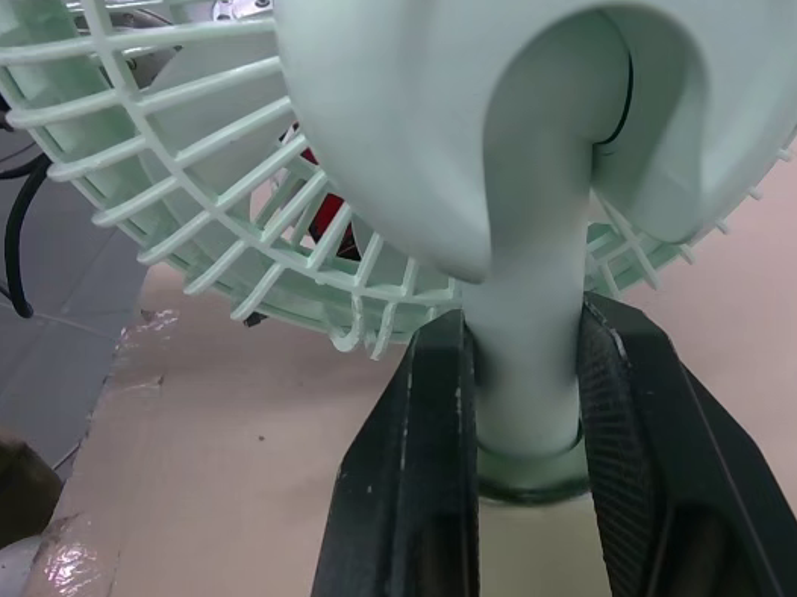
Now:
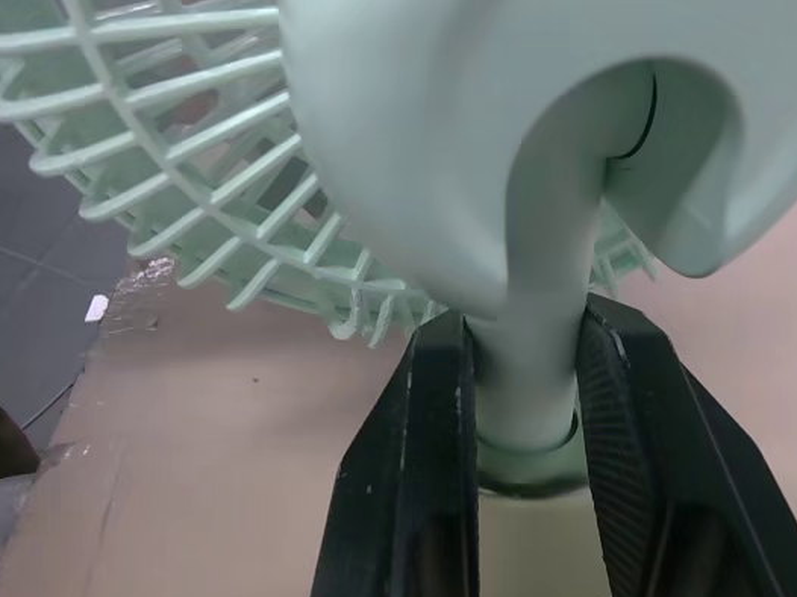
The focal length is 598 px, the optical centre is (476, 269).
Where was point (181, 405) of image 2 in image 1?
[186, 469]
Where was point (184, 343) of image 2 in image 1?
[189, 400]
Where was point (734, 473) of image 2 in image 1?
on the gripper
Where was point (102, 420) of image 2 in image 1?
[104, 490]
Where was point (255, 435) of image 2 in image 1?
[263, 499]
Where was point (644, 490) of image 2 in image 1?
on the gripper
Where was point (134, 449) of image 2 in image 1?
[137, 520]
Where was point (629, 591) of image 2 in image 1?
on the gripper
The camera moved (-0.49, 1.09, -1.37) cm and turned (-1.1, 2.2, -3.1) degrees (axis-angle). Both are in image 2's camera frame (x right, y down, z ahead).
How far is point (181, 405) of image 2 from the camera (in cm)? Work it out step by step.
Same point in image 1: (186, 469)
Lens distortion: small
With the camera's turn undone = (186, 469) rotated by (1.1, -2.2, 3.1) degrees = (149, 443)
Shift in y = 443 − 405 = 38 px
Pixels from centre = 443 − 269 = 174 px
Depth = (focal length × move down − pixels from centre × move ahead) ÷ shift = (598 × 1.09 − 174 × (-1.37)) ÷ 38 = (651.82 − (-238.38)) ÷ 38 = 890.2 ÷ 38 = 23.4 cm
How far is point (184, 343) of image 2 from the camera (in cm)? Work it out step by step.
Same point in image 1: (189, 400)
Lens distortion: small
With the camera's turn undone = (189, 400) rotated by (1.1, -2.2, 3.1) degrees = (155, 374)
Shift in y = 374 − 343 = 31 px
Pixels from centre = 374 − 269 = 105 px
Depth = (focal length × move down − pixels from centre × move ahead) ÷ shift = (598 × 1.09 − 105 × (-1.37)) ÷ 31 = (651.82 − (-143.85)) ÷ 31 = 795.67 ÷ 31 = 25.7 cm
